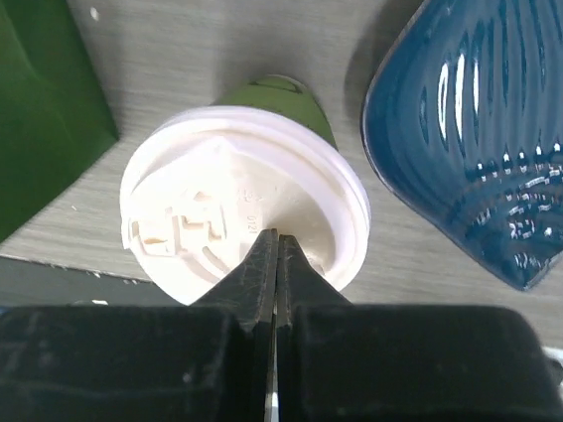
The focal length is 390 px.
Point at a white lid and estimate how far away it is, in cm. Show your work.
Pixel: (224, 174)
Edge pixels: (121, 212), (362, 190)
Span in pixels = √((362 − 121)² + (212 − 190)²) = 242 px
Real span ≈ 8.8 cm
Distance = focal length × real span ÷ span in pixels = 390 × 8.8 ÷ 242 = 14.2 cm
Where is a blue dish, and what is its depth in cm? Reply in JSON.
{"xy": [483, 114], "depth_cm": 21.4}
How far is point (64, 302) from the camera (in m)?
0.326
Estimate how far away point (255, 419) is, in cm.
7.2
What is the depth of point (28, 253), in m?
0.304
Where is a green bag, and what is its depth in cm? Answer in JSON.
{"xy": [39, 120], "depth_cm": 18.0}
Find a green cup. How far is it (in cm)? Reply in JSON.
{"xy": [277, 94], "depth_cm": 18.4}
